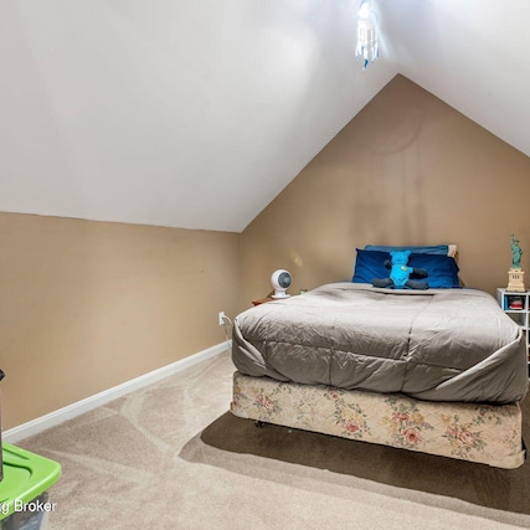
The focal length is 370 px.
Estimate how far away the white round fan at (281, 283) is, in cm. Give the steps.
Edge pixels: (281, 269), (281, 298)
Actual size ≈ 30.3 cm
Size in pixels = 298 - 269 = 29 px
Distance from the camera = focal length × actual size / size in pixels = 370 × 30.3 / 29 = 386.6 cm
